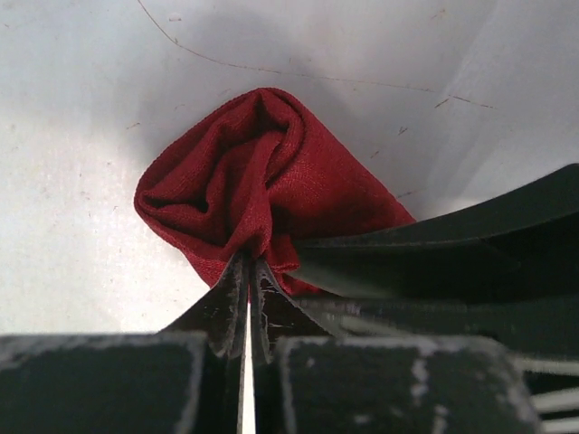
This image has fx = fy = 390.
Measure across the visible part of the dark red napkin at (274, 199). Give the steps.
Physical span: about 7.6 cm
Opposite edges: (199, 274), (336, 139)
Apparent span = sqrt((336 - 199)^2 + (274 - 139)^2) = 192 px
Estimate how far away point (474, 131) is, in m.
0.181
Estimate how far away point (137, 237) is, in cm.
17.2
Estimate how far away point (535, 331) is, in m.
0.110
